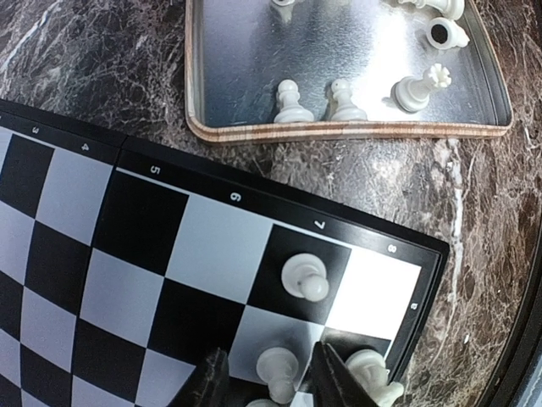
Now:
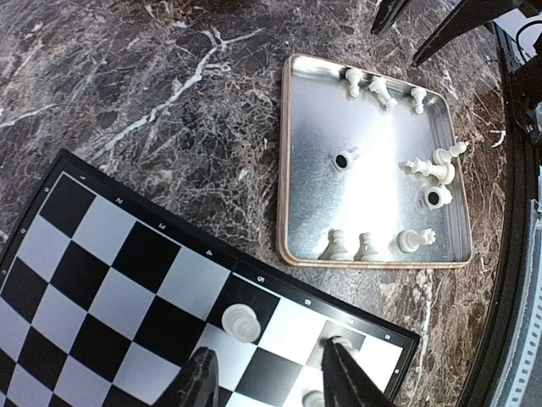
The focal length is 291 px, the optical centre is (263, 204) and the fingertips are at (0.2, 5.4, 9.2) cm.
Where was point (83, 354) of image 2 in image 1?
out of view
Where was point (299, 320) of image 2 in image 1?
[225, 227]
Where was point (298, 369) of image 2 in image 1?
[239, 309]
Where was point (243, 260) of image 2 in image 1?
[131, 148]
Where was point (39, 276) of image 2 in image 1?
out of view
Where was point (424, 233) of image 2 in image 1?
[431, 70]
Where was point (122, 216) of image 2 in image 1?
[1, 134]
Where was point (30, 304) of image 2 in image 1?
out of view
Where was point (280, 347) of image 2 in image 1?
[201, 277]
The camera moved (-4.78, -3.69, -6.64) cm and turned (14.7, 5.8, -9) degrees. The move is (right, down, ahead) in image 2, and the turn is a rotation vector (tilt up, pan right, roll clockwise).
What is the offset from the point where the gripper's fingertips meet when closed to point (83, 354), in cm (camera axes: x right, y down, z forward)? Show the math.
Same point in image 1: out of view, so can't triangulate
Depth ≈ 13.2 cm
Right of the camera ≈ -10.6 cm
Down from the camera ≈ 8.7 cm
Offset = (right, down, depth) - fingertips = (-10.6, 8.7, 13.2) - (0.2, 5.4, 9.2) = (-10.8, 3.3, 4.0) cm
Between the fingers? no
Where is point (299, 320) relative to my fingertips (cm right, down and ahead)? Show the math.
Same point in image 1: (225, 227)
Lens distortion: small
Corrected for the turn = (225, 227) rotated by (-14.7, -5.8, 9) degrees = (182, 297)
Disparity in x = 182 - 299 = -117 px
Pixels from centre = 182 - 263 = -81 px
Depth = (focal length · move right - pixels from centre · move ahead) / disparity = (291 · (-4.78) - (-81) · (-6.64)) / (-117) = (-1390.98 - 537.84) / (-117) = -1928.82 / (-117) = 16.5 cm
Right of the camera ≈ 2.1 cm
Down from the camera ≈ 6.9 cm
Offset = (right, down, depth) - fingertips = (2.1, 6.9, 16.5) - (0.2, 5.4, 9.2) = (1.9, 1.5, 7.3) cm
Between the fingers? no
